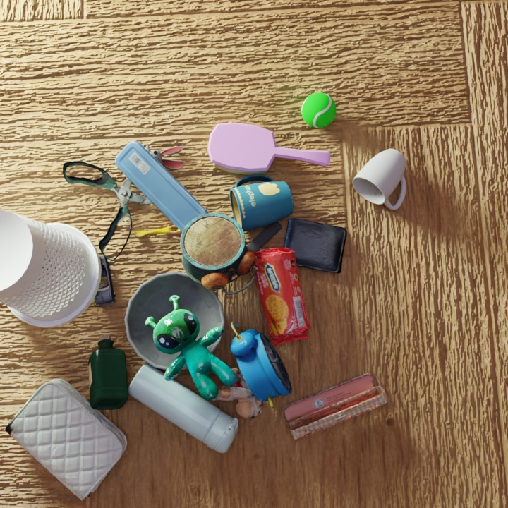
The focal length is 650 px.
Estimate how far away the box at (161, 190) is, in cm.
120.9
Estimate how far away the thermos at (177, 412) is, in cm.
114.9
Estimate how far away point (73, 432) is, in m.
1.109
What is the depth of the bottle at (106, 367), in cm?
115.3
